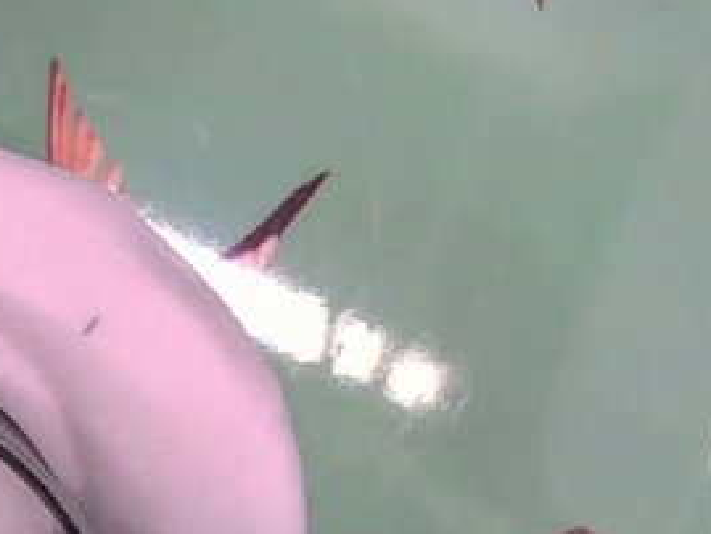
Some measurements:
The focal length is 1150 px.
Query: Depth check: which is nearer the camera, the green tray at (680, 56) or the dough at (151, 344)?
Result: The dough.
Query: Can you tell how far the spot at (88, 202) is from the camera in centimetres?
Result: 14.5 centimetres.
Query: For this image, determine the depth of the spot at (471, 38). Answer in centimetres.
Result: 16.6 centimetres.
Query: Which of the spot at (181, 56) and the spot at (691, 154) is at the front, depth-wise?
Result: The spot at (181, 56).
